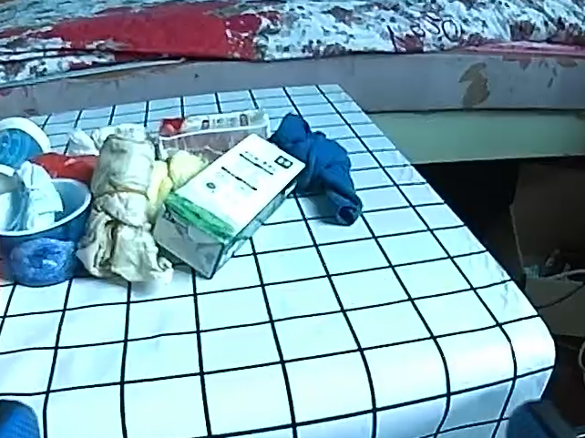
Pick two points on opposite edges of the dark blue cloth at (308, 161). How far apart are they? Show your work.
True span ≈ 9.0 cm
Edge pixels: (273, 135), (359, 198)
Apparent span = √((359 - 273)² + (198 - 135)²) = 107 px
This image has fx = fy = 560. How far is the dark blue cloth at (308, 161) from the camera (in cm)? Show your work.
Distance = focal length · true span / apparent span = 560 · 9.0 / 107 = 47.1 cm
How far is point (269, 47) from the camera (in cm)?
76.0
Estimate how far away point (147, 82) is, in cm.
75.2
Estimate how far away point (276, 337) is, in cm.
32.6
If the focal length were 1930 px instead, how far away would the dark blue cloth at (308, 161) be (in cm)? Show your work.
Distance = focal length · true span / apparent span = 1930 · 9.0 / 107 = 162.3 cm
